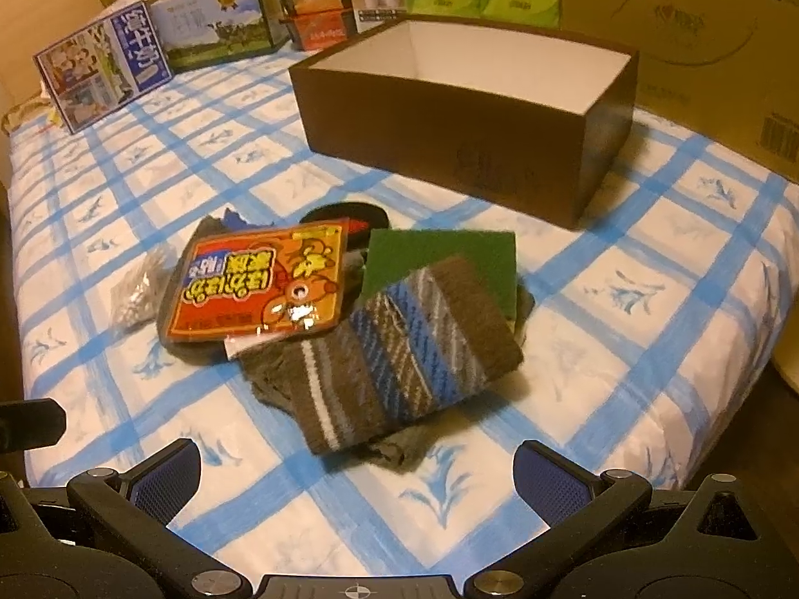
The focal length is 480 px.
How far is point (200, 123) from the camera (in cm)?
73.2
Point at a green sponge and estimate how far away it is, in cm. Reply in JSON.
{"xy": [398, 253], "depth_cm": 35.5}
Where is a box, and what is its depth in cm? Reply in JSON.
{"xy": [513, 116], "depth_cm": 36.6}
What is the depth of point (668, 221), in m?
0.396
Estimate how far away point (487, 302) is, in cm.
29.8
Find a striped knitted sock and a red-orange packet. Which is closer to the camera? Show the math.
Striped knitted sock: at (427, 343), depth ≈ 29.5 cm
Red-orange packet: at (255, 279), depth ≈ 37.5 cm
Compare the depths: 29.5 < 37.5
Closer to the camera: striped knitted sock
